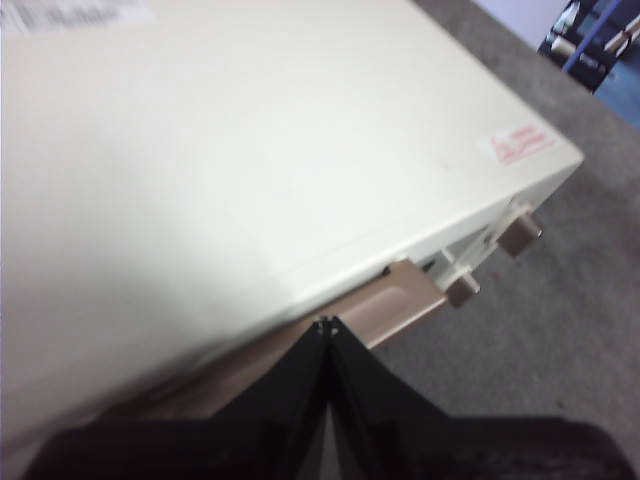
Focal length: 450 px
> Of the surface at (390, 255) and the surface at (524, 296), which sits deeper in the scene?
The surface at (524, 296) is more distant.
> Of the surface at (524, 369) and the surface at (353, 346), which sits deeper in the scene?
The surface at (524, 369) is more distant.
> Of the surface at (173, 334) and the surface at (438, 415), which sits deeper in the scene?
The surface at (173, 334) is more distant.
